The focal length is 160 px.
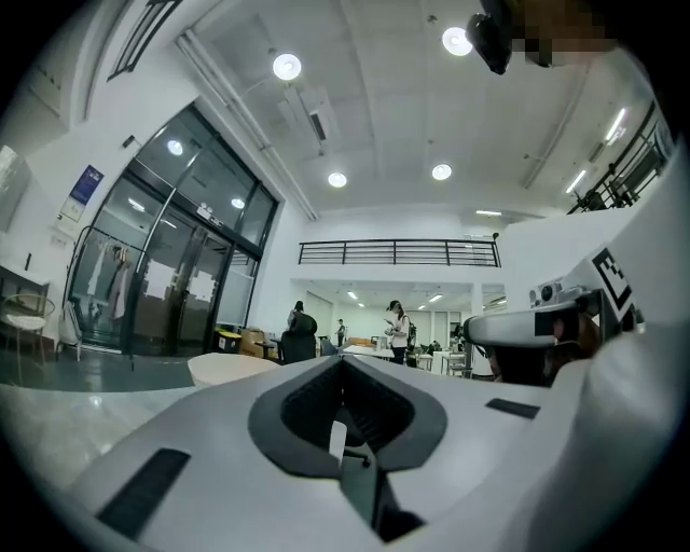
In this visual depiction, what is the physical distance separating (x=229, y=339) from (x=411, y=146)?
6.24 m

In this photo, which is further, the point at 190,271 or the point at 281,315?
the point at 281,315

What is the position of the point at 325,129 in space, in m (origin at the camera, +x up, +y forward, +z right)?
(3.019, 2.690, -0.325)

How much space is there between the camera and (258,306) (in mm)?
3621

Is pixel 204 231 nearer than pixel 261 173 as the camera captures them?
Yes

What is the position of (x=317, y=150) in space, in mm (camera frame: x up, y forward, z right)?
(3464, 3817, -641)

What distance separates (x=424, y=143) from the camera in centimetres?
325.1

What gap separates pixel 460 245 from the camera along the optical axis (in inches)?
157.75

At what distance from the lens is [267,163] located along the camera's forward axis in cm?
358.9

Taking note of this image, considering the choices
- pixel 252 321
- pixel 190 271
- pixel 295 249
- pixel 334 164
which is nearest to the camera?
pixel 190 271

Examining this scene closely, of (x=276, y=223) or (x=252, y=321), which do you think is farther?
(x=276, y=223)

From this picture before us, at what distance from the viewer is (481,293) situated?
10.898 feet

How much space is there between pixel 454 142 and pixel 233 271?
6.29 m

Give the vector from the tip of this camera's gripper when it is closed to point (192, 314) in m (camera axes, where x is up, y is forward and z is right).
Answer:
(-0.645, 2.201, -2.697)

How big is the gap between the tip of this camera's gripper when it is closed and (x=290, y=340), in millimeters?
985

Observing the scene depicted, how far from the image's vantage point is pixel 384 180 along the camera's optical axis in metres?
4.54

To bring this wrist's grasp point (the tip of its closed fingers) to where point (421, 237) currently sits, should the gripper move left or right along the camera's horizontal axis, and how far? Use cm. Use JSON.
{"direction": "right", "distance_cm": 233.6}

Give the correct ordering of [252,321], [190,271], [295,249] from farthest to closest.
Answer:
[295,249] > [252,321] > [190,271]

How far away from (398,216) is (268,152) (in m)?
4.09

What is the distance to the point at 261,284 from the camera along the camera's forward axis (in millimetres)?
3788

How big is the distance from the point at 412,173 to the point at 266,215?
14.642ft

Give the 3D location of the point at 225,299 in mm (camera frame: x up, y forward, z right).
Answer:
(-514, 3135, -2524)

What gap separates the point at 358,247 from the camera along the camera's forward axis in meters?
4.79

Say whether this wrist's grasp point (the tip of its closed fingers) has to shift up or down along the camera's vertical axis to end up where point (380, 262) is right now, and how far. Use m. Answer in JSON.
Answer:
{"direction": "up", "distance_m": 0.435}

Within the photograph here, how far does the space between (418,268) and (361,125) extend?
392.7 cm

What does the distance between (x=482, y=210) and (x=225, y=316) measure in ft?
27.17

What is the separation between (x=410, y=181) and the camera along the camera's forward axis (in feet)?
14.47
